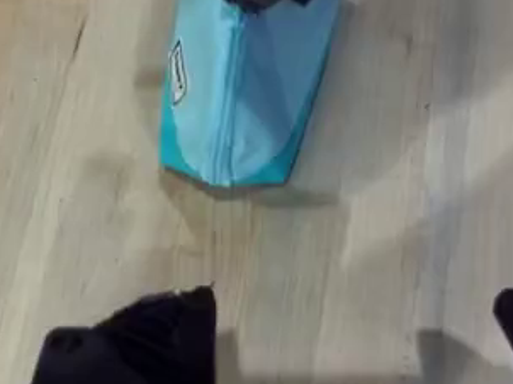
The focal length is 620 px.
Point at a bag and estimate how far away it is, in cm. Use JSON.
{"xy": [247, 56], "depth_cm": 28.7}
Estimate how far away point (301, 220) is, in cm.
36.0
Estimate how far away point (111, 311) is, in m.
0.358
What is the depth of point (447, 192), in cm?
35.4
